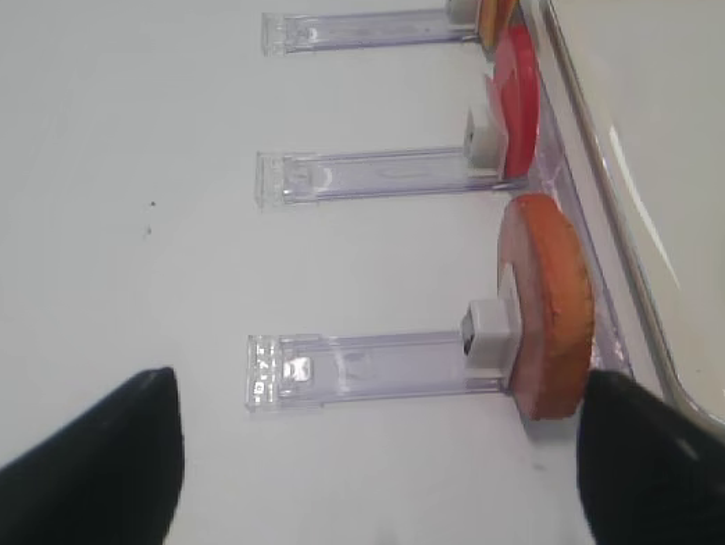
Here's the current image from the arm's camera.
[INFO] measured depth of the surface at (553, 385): 266 mm
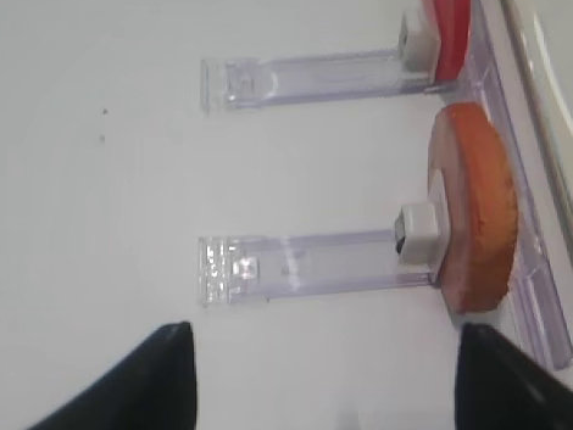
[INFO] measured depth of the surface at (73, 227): 349 mm
